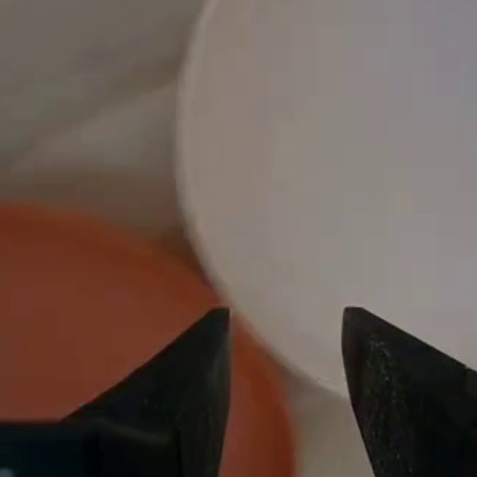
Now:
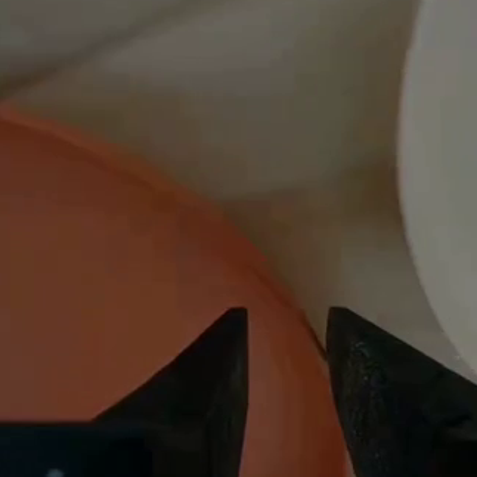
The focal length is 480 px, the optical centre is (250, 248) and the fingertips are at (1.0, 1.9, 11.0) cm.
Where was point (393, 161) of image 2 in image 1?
[185, 234]
